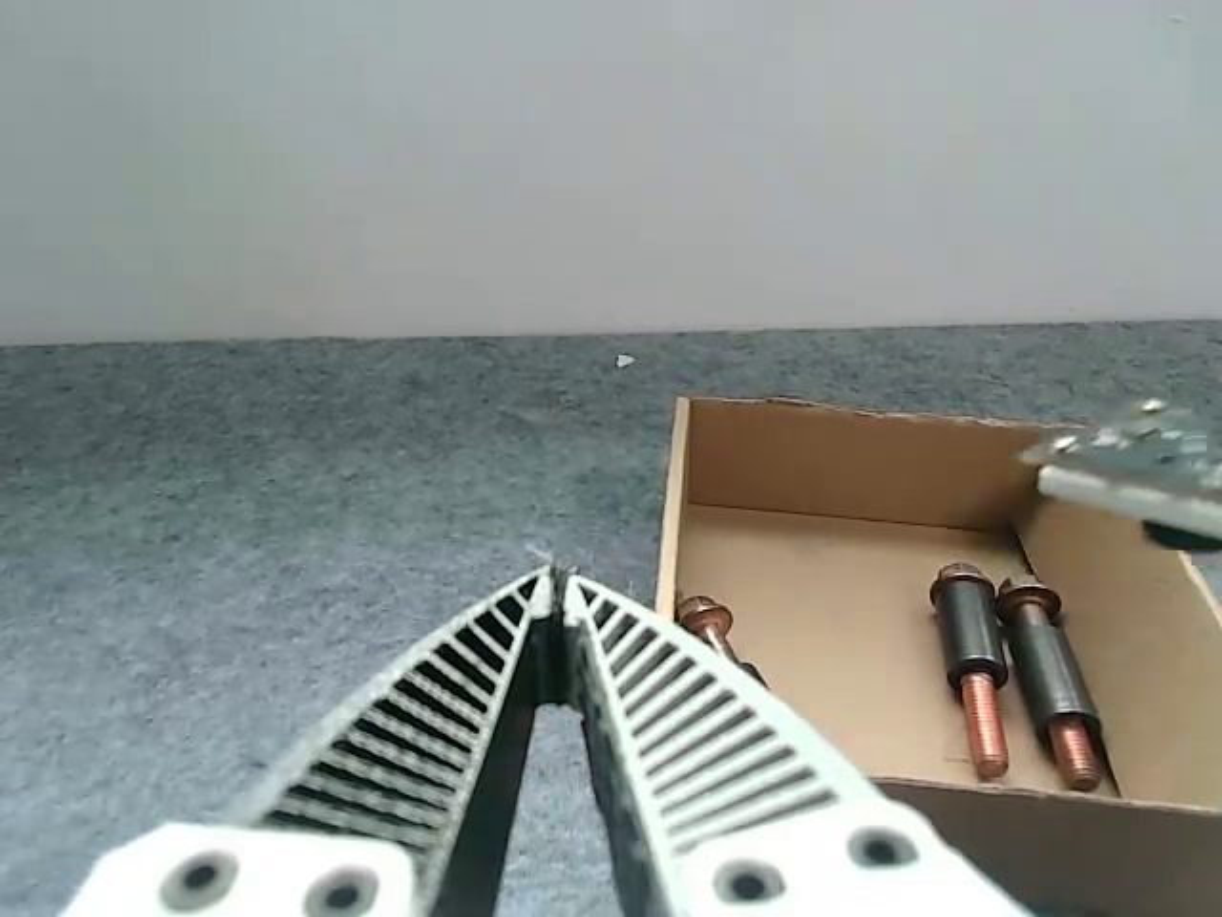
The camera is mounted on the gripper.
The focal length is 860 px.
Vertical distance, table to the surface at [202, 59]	13.7 cm
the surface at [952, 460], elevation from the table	3.3 cm
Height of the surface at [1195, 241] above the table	4.7 cm
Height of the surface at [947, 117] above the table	11.2 cm
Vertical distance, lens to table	22.4 cm
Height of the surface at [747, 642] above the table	0.0 cm
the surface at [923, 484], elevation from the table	2.1 cm
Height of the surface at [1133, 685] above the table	2.5 cm
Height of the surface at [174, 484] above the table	0.0 cm
